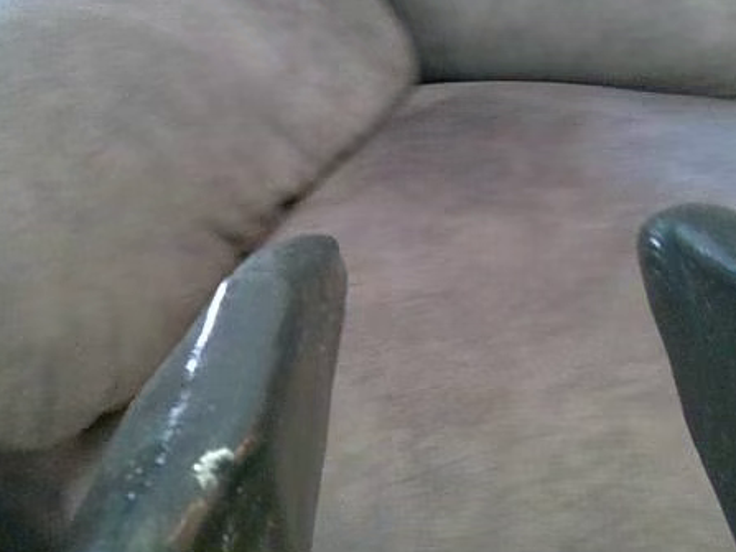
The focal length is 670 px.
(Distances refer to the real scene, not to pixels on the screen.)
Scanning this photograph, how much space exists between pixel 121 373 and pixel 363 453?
0.363 ft

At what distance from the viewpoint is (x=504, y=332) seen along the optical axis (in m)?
0.316

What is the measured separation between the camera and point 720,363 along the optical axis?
0.076m

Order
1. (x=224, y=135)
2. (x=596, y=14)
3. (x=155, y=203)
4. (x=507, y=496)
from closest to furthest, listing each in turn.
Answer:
1. (x=507, y=496)
2. (x=155, y=203)
3. (x=224, y=135)
4. (x=596, y=14)

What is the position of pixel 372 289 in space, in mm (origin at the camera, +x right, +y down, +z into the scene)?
(3, 6, 345)

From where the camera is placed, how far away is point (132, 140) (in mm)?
322

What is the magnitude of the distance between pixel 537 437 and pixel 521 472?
0.016 m

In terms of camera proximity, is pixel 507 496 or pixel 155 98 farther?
pixel 155 98

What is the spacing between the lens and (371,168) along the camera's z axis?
1.491 feet

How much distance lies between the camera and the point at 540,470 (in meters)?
0.273

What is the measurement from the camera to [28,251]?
10.54 inches

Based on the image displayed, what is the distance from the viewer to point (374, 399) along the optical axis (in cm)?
30.1

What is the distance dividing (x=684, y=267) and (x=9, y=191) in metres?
0.267

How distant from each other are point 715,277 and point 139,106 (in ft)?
1.039

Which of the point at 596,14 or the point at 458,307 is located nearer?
the point at 458,307

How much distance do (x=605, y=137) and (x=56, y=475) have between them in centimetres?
39.8

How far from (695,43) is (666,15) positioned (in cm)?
3.6

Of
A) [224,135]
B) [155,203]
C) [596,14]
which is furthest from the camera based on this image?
[596,14]

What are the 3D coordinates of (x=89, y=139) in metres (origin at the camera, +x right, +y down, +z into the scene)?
(-0.128, -0.064, 0.307)

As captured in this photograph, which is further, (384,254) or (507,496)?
(384,254)

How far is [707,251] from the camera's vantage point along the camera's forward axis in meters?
0.078

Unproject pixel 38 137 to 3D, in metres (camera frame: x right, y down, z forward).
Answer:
(-0.145, -0.061, 0.293)

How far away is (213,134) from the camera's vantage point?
36.5 centimetres
